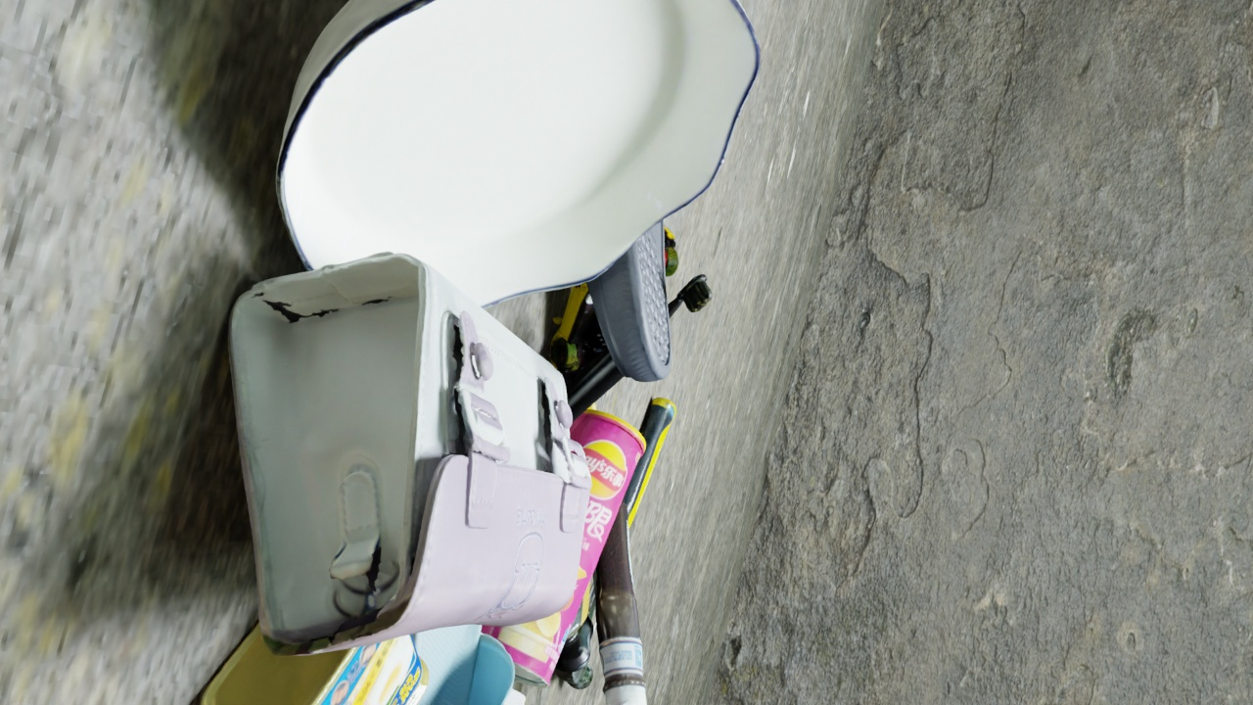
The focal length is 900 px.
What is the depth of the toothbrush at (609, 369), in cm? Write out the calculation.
Edges: (570, 403), (706, 283)
Real span parallel to the image plane ~ 12.7 cm
Span in the image = sqrt((706 - 570)**2 + (403 - 283)**2) = 181 px
Depth = focal length * real span / span in the image = 900 * 12.7 / 181 = 63.1 cm
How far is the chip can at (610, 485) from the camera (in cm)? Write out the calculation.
Edges: (624, 422), (515, 674)
Real span parallel to the image plane ~ 21.7 cm
Span in the image = sqrt((624 - 515)**2 + (674 - 422)**2) = 275 px
Depth = focal length * real span / span in the image = 900 * 21.7 / 275 = 71.0 cm
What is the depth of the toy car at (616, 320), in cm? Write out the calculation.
Edges: (657, 224), (656, 381)
Real span parallel to the image plane ~ 11.8 cm
Span in the image = sqrt((657 - 656)**2 + (381 - 224)**2) = 157 px
Depth = focal length * real span / span in the image = 900 * 11.8 / 157 = 67.6 cm
